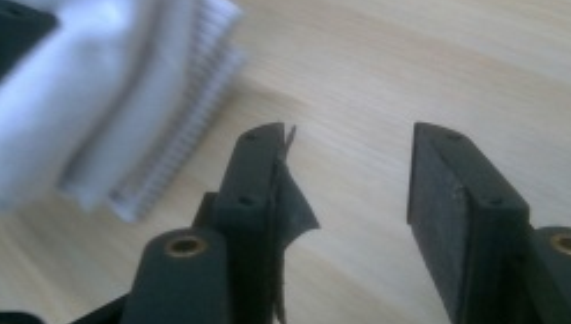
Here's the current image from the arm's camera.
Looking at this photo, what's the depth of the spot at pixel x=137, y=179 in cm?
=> 17.3cm from the camera.
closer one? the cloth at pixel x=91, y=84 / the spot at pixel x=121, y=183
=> The cloth at pixel x=91, y=84 is nearer the lens.
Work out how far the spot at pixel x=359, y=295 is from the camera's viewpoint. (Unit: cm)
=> Approximately 14.5cm.
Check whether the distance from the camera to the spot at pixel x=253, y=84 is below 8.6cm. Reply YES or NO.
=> NO
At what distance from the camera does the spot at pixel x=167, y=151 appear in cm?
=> It's about 17.5cm away.
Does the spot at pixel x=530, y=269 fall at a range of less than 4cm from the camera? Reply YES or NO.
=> NO
